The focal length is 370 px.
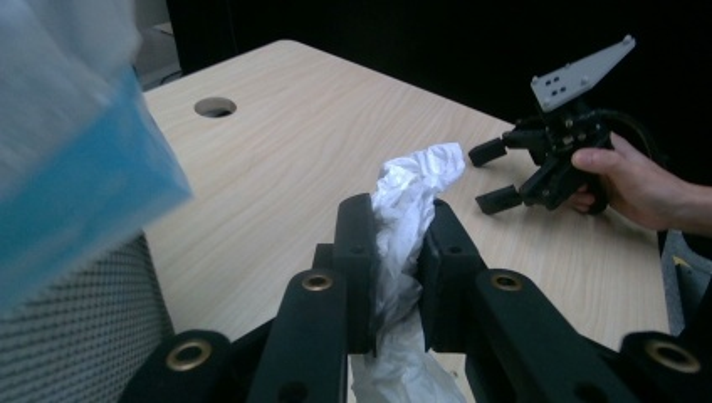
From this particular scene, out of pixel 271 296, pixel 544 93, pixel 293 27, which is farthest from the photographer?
pixel 293 27

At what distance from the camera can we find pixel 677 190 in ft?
1.044

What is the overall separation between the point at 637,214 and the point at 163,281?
42.8cm

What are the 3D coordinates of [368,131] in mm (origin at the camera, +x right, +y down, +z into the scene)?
(15, -87, 451)

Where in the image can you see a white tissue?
(410, 197)

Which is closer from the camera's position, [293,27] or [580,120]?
[580,120]

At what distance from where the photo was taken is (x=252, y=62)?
54.2cm

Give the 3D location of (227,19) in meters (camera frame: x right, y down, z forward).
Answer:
(-0.499, -0.708, 1.405)

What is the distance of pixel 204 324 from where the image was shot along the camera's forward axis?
0.249 meters

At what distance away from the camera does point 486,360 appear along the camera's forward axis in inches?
2.76

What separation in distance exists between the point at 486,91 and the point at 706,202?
61.5 centimetres

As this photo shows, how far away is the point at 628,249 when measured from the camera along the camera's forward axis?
0.370 m

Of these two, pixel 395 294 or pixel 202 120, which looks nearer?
pixel 395 294

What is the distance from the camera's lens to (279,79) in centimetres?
51.6

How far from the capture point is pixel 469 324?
78 millimetres

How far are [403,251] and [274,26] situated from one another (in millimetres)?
1355

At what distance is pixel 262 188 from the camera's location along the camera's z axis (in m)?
0.352

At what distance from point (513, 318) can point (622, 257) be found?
382mm
